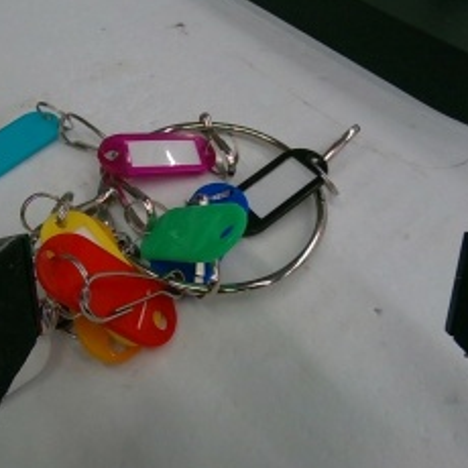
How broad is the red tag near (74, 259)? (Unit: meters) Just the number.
0.017

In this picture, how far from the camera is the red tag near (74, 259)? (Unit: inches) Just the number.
4.7

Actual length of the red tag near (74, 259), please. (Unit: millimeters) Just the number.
47

